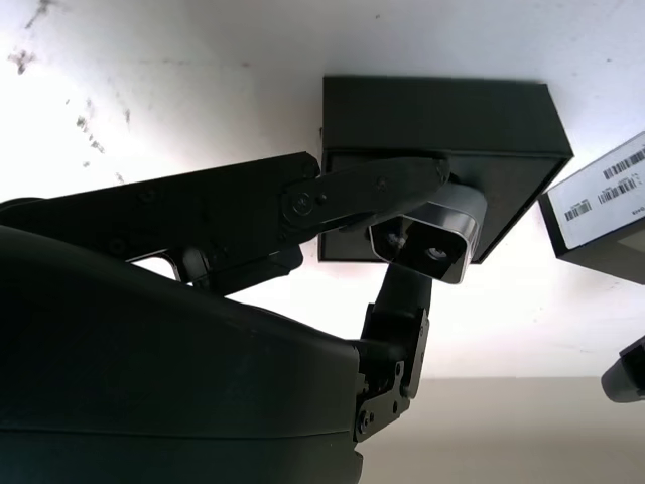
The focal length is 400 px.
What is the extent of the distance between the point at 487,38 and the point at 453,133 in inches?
1.49

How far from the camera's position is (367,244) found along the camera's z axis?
19.1 centimetres

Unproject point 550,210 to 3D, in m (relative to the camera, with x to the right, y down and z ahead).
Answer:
(0.120, -0.018, 0.214)

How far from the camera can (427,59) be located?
0.147 meters

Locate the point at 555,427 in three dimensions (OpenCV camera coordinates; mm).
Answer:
(576, 473, 1006)

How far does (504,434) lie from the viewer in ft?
3.304

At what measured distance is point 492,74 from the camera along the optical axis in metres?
0.153

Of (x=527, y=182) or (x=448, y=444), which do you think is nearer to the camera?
(x=527, y=182)

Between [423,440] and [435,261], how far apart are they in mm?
1018

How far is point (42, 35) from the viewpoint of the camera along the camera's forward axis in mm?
137

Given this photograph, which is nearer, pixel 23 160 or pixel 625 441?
pixel 23 160

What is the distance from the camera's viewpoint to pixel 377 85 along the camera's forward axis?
149 millimetres

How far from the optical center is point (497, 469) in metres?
0.977

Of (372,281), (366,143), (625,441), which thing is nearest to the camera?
(366,143)

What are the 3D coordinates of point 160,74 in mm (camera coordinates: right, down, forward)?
(-66, -65, 151)

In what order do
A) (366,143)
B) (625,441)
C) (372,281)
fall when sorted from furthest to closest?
(625,441), (372,281), (366,143)

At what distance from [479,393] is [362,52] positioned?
3.509 ft

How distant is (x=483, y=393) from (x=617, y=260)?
0.941 m

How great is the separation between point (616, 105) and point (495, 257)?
144 mm

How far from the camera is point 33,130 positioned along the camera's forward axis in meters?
0.177

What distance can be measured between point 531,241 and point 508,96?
15.1cm

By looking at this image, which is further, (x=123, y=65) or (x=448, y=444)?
(x=448, y=444)

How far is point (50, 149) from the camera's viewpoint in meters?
0.189
